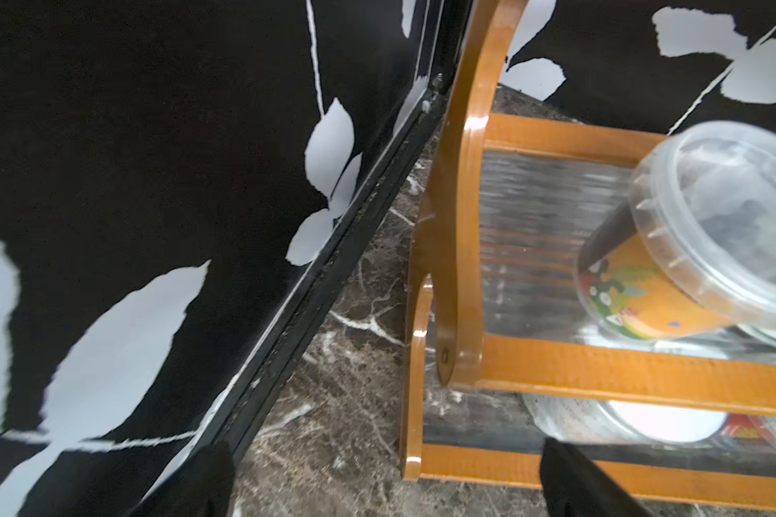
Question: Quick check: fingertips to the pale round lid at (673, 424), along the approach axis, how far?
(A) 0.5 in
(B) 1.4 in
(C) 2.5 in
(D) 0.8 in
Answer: C

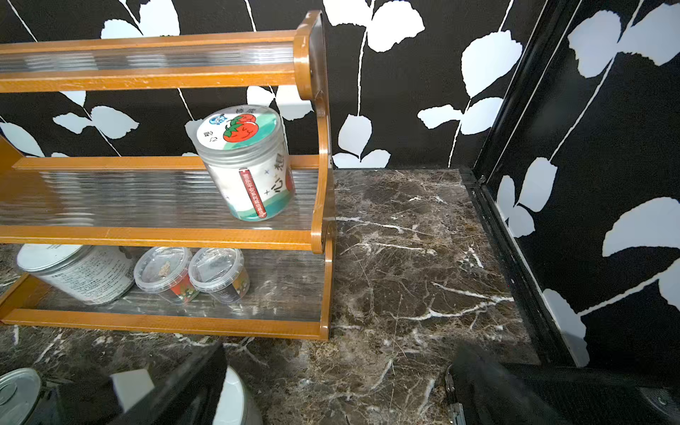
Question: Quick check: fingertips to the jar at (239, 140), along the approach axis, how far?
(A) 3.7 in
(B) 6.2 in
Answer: B

